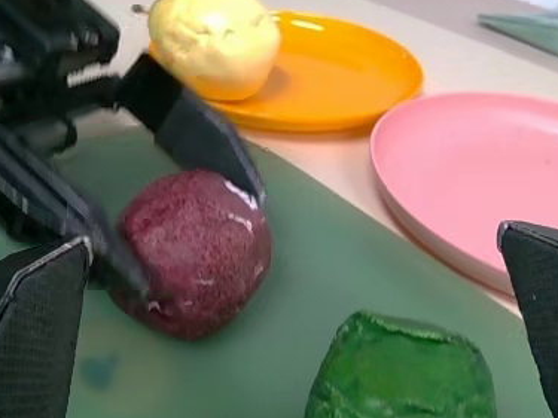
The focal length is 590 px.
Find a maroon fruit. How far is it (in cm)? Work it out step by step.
Pixel: (200, 234)
Endpoints: (143, 321), (233, 187)
Size in the image = √((233 - 143)² + (321 - 187)²) = 161 px
Real size ≈ 5.8 cm
Depth = focal length × real size / size in the image = 590 × 5.8 / 161 = 21.3 cm
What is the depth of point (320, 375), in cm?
17.2
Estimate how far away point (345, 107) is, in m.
0.397
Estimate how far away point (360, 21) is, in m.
0.571
